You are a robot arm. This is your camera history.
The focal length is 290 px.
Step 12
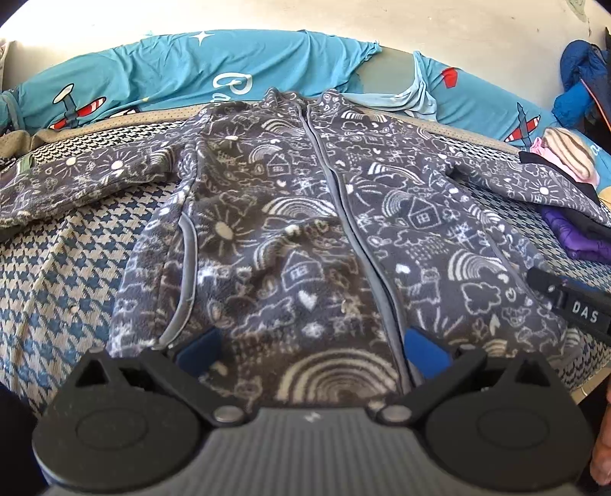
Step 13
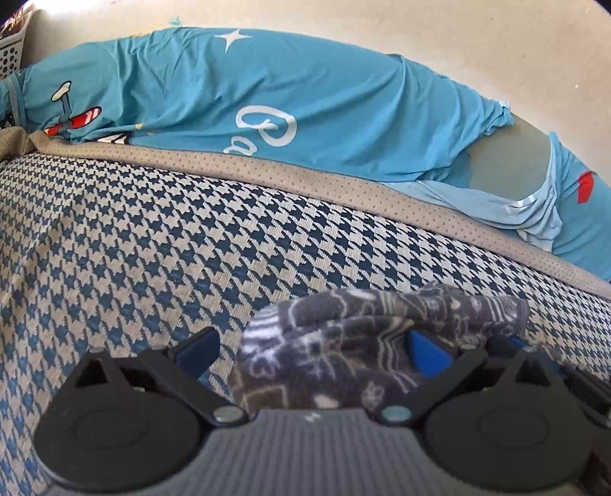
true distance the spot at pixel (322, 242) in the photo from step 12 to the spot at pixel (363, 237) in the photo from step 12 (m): 0.04
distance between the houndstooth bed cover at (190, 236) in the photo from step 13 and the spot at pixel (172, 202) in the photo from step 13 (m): 0.06
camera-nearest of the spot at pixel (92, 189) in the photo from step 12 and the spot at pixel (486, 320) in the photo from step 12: spot at pixel (486, 320) in the photo from step 12
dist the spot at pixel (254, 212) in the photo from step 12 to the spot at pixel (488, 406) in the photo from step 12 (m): 0.22
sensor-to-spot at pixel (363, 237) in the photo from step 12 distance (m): 0.23
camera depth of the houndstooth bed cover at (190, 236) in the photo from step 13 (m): 0.24
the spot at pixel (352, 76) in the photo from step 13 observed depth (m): 0.27
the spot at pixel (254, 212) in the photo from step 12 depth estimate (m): 0.24
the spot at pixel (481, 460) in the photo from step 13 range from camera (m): 0.04
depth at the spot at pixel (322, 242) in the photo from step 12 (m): 0.22
